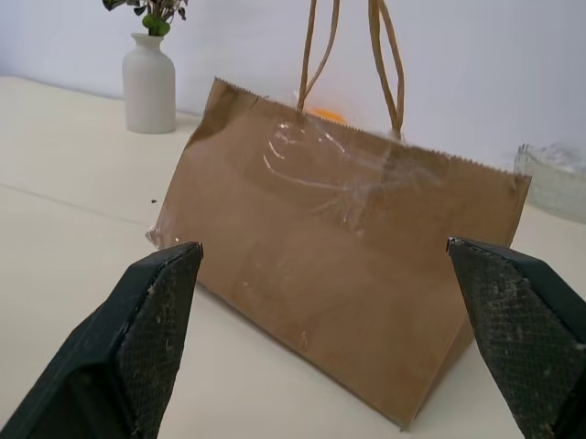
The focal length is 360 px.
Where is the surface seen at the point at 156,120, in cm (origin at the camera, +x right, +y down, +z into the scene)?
(-20.7, -15.5, 56.0)

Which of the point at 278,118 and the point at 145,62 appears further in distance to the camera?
the point at 145,62

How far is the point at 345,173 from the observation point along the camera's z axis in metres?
0.199

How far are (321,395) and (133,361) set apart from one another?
0.147 meters

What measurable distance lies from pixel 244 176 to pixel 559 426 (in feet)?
0.638

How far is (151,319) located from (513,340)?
0.238 ft

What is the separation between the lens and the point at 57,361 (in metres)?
0.057

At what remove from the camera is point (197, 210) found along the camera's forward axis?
23.9 cm

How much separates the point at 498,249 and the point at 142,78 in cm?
56.0

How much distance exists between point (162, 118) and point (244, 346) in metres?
0.460

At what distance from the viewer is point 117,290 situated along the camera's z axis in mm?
70

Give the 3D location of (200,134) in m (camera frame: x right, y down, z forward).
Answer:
(-0.061, -0.059, 0.252)

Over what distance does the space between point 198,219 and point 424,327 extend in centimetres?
15.0

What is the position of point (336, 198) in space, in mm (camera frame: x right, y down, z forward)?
(26, -12, 201)

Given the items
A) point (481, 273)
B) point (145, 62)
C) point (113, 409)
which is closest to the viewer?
point (113, 409)

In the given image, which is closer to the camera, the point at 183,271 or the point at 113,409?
the point at 113,409

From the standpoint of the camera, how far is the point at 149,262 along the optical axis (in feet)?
0.261

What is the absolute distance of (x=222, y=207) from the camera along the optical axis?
232 millimetres

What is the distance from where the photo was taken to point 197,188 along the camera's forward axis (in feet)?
0.796

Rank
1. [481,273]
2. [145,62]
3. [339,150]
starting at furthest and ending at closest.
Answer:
[145,62] > [339,150] > [481,273]

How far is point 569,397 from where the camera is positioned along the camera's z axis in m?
0.060

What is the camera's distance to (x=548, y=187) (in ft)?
1.573

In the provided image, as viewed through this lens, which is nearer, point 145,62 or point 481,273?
point 481,273
